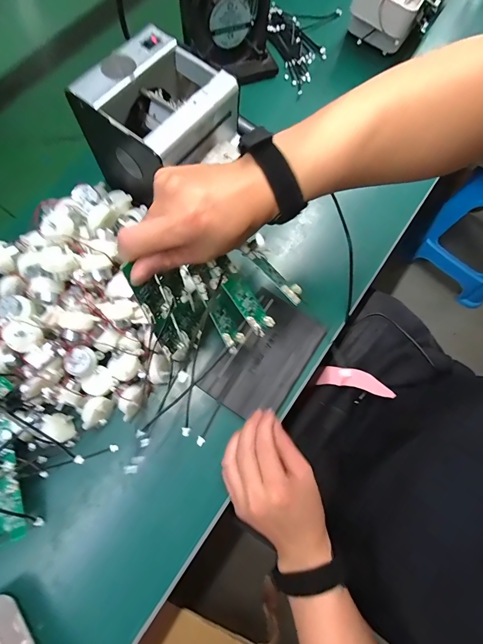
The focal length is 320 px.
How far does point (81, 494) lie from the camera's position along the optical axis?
13.77 inches

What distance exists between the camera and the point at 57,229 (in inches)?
13.31

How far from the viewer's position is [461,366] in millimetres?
499

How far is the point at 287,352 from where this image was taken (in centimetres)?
40.0

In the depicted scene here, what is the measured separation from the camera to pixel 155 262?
0.773 feet

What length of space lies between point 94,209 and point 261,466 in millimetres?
323

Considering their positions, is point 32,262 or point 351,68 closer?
point 32,262

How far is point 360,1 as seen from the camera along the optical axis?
48.3cm

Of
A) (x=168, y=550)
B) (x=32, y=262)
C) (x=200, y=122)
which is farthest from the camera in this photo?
(x=168, y=550)

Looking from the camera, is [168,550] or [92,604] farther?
[168,550]

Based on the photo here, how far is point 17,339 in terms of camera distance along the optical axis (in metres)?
0.311

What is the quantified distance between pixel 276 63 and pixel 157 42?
266 millimetres

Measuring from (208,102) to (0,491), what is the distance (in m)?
0.433

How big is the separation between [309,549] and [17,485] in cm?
29.4

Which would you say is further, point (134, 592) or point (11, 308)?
point (134, 592)

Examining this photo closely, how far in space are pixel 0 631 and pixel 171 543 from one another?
171 mm

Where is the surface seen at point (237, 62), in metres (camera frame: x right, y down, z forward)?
(-0.006, -0.406, 0.507)

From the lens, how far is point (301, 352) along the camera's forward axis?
1.331ft

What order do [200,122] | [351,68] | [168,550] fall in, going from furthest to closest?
[351,68], [168,550], [200,122]

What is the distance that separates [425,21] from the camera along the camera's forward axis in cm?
52.7

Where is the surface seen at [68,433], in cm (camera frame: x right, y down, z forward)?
(-18.9, 12.2, 35.4)

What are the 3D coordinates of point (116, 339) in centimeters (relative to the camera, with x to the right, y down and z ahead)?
(-13.8, 1.9, 35.8)

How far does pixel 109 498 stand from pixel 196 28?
62.3 centimetres
